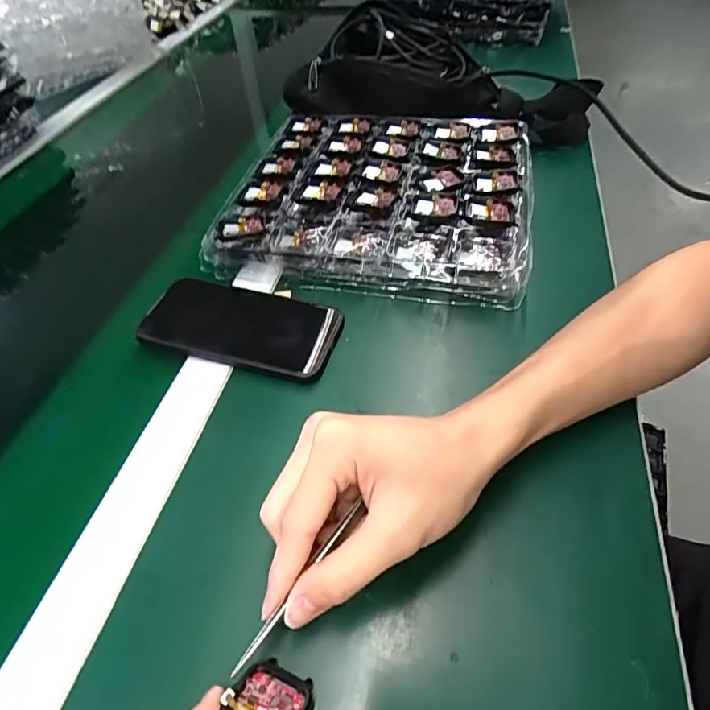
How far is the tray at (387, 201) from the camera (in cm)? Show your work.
Edges: (209, 228), (533, 259)
Real size parallel to the image plane ≈ 33.3 cm
Size in the image = √((533 − 209)² + (259 − 228)²) = 325 px
Focal length ≈ 480 px
Distance from the camera = focal length × real size ÷ size in the image = 480 × 33.3 ÷ 325 = 49.2 cm
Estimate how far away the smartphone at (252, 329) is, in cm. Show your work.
Edges: (151, 308), (333, 348)
Real size parallel to the image plane ≈ 15.7 cm
Size in the image = √((333 − 151)² + (348 − 308)²) = 186 px
Distance from the camera = focal length × real size ÷ size in the image = 480 × 15.7 ÷ 186 = 40.5 cm
